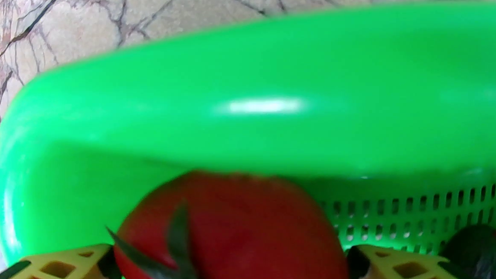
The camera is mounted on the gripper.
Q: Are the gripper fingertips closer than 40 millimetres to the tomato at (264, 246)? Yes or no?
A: Yes
